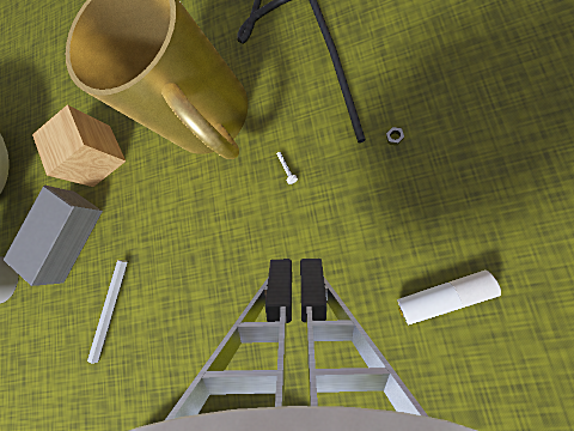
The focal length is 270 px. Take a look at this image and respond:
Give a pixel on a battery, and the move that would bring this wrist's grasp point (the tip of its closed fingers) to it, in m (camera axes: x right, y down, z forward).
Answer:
[449, 297], offset (0.082, 0.022, 0.028)

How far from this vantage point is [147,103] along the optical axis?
0.148 meters

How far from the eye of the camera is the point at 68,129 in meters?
0.212

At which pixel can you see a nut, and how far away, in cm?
(395,132), 17.1 cm

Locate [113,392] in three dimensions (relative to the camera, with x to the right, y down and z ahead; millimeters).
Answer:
(-128, 132, 208)

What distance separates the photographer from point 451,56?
0.169m

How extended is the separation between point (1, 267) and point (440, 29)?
394 millimetres

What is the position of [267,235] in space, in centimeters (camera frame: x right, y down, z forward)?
(-1.3, 1.4, 19.0)

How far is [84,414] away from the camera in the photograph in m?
0.213

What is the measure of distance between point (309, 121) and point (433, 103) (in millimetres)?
82

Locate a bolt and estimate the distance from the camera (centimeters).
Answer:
(291, 176), 18.3 centimeters

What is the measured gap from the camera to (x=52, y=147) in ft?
0.703

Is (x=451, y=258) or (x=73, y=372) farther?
(x=73, y=372)

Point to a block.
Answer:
(78, 147)

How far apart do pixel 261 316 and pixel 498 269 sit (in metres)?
0.145

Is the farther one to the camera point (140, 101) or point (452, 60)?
point (452, 60)

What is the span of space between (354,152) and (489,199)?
8.5 cm

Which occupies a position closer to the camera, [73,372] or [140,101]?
[140,101]

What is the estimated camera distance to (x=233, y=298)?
0.190m

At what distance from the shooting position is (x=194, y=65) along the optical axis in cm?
15.0

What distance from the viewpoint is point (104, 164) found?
0.754 feet

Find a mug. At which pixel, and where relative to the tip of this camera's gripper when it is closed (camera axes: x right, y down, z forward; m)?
(183, 62), offset (-0.057, -0.101, 0.033)
